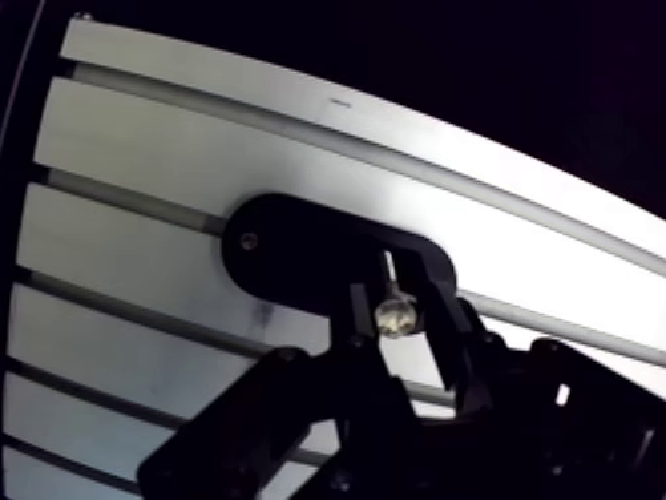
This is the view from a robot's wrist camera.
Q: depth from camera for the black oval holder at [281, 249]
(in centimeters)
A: Close to 21.1 centimeters.
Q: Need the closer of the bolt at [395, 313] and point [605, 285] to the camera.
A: The bolt at [395, 313] is closest.
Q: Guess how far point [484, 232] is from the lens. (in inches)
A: Roughly 9.0 inches.
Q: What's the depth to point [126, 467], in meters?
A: That's 0.234 meters.
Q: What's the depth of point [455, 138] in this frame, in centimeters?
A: Point [455, 138] sits about 22.1 centimeters away.
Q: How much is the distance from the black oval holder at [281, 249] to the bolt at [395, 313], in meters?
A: I'd say 0.060 meters.
